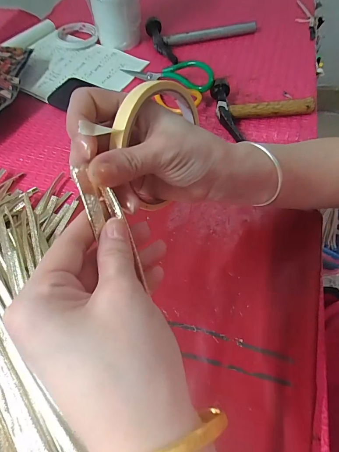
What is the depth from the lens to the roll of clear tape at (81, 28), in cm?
60.6
